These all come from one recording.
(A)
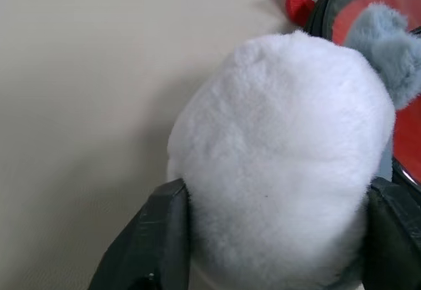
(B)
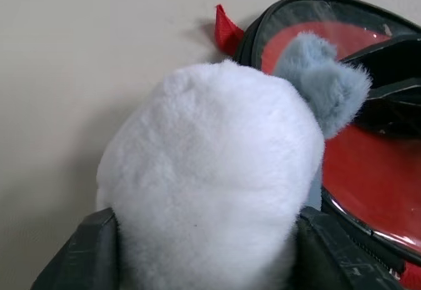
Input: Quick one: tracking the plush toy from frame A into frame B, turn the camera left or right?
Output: Left.
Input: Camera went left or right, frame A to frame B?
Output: Right.
